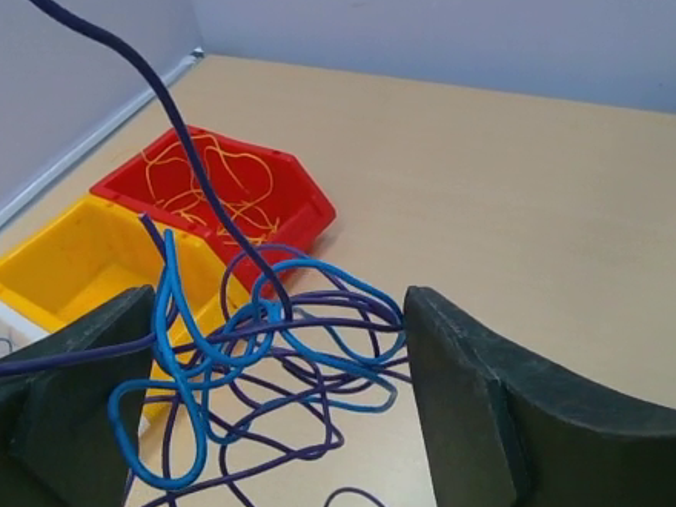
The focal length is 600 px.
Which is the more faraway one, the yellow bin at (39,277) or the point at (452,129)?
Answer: point at (452,129)
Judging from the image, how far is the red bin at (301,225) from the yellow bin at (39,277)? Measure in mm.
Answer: 224
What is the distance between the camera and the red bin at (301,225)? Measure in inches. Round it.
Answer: 20
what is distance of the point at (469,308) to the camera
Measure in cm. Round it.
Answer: 49
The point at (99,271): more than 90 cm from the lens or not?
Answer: No
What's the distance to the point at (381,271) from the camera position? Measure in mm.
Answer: 525
